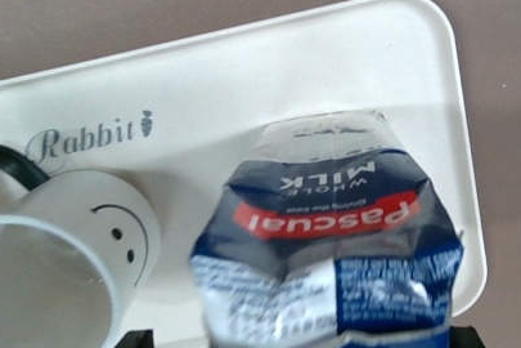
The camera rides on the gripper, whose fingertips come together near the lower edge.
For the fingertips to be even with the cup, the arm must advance 5.3 in.
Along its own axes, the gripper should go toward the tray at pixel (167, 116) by 3.6 in left and 2.6 in up.
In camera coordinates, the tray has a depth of 12.1 in.
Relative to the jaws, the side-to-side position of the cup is 6.8 in left.
